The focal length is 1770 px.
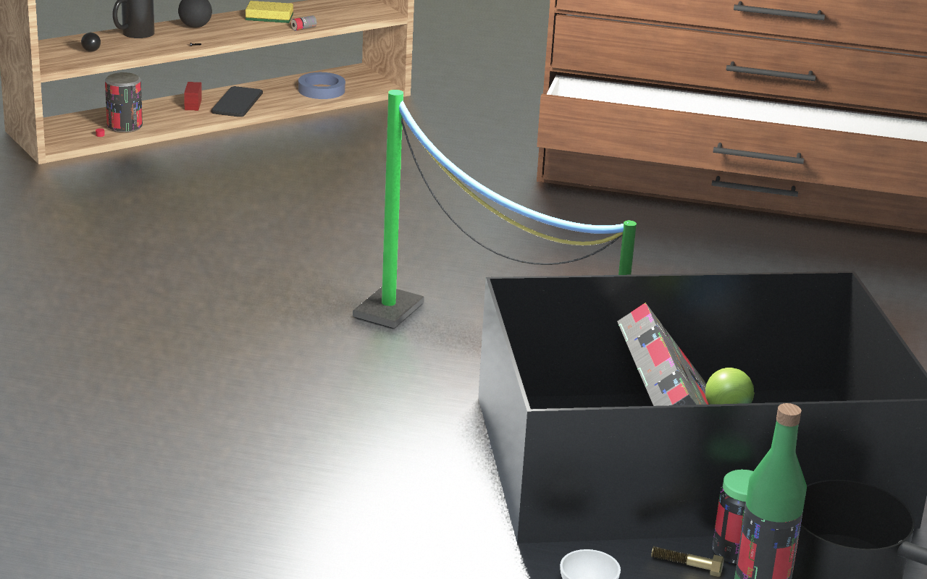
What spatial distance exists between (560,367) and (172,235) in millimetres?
885

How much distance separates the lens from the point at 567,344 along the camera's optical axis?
2837mm

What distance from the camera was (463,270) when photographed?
327.0 cm

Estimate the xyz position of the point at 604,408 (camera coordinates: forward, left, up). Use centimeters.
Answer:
(243.3, -19.3, -16.4)

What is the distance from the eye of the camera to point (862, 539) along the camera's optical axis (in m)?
2.559

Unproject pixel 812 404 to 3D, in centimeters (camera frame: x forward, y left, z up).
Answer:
(247.3, -48.8, -16.1)

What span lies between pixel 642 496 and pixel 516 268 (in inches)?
33.84

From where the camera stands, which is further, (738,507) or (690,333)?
(690,333)

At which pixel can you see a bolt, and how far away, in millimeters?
(691, 560), 2474 millimeters

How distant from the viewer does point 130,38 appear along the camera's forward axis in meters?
3.730

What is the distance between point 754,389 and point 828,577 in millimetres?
557

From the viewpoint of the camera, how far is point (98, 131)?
3.693 m

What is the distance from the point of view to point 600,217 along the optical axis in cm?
350.5

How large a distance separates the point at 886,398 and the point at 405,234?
105.8cm

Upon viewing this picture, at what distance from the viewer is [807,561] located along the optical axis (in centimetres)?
243.1

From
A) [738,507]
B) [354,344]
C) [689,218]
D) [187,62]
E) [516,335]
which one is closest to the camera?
[738,507]

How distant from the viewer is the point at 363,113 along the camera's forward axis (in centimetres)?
392.4

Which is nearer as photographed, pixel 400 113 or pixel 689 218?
pixel 400 113
